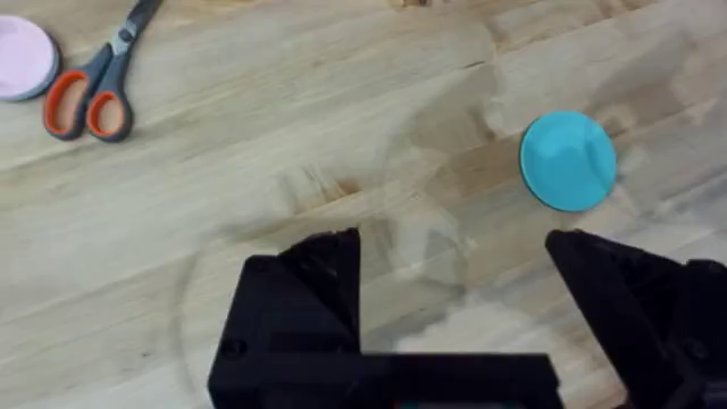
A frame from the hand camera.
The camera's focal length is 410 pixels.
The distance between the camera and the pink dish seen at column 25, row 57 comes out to 15.5 inches.
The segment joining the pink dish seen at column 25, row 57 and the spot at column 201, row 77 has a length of 6.3 inches.
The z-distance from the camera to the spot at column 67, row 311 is 15.2 inches.
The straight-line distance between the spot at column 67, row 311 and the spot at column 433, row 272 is 14.0 inches.
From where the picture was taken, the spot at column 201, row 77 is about 16.8 inches away.
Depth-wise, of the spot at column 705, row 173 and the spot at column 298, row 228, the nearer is the spot at column 298, row 228.
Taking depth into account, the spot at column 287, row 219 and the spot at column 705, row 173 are 19.5 inches apart.
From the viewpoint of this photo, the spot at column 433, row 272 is 17.2 inches away.
